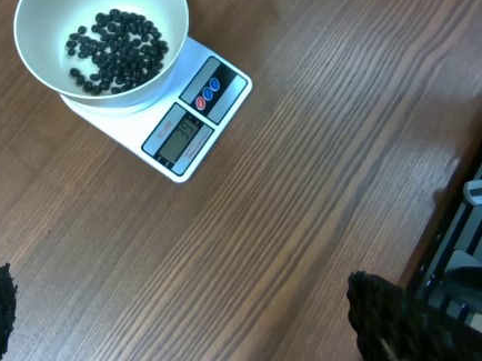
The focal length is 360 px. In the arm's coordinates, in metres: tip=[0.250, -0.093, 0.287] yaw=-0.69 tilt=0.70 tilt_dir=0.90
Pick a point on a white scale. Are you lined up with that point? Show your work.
White scale: pixel (168, 128)
Spot straight below the gripper: (193, 262)
Error right in the image ≈ -0.028 m
Error up in the image ≈ 0.144 m
Image right, in the arm's axes = (cos(yaw), sin(yaw)) = (cos(-0.69), sin(-0.69)) = (0.771, -0.637)
Image up, in the arm's axes = (-sin(yaw), cos(yaw)) = (0.637, 0.771)
Move = error right · image right + error up · image up = -0.028 · (0.771, -0.637) + 0.144 · (0.637, 0.771) = (0.070, 0.129) m
Target = tip + move = (0.250, -0.093) + (0.070, 0.129) = (0.320, 0.036) m
Length of the move = √(0.070² + 0.129²) = 0.147 m
Lined up (within 0.02 m)? 0.147 ≥ 0.02, so no
